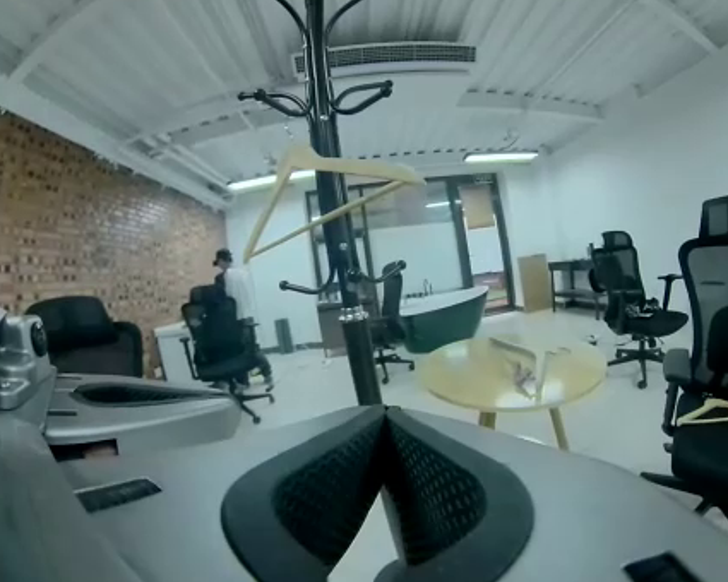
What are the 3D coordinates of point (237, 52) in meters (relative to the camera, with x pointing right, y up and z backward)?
(-1.285, 2.313, -1.848)

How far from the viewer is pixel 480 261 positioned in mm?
5667

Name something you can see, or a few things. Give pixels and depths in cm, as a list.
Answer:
- stand [345,266]: 48.1 cm

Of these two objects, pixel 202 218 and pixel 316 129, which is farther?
pixel 202 218

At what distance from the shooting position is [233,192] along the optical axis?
5204mm

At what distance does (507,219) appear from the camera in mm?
5396

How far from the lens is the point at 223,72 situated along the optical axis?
2080 mm

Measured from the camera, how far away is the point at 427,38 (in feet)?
6.41

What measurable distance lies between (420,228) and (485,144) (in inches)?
91.43

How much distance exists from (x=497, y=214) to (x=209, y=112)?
5942 millimetres

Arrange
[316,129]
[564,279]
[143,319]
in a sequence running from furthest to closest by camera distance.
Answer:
1. [564,279]
2. [143,319]
3. [316,129]

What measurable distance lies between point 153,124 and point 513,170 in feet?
21.90

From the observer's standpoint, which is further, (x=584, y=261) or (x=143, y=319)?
(x=584, y=261)

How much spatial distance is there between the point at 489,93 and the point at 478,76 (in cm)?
47.4

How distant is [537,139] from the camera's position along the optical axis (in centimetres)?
427.8

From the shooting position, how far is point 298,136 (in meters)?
3.77

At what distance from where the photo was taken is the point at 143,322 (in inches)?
108.78

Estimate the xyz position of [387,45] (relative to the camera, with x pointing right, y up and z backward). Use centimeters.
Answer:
(18.5, 214.1, -173.2)
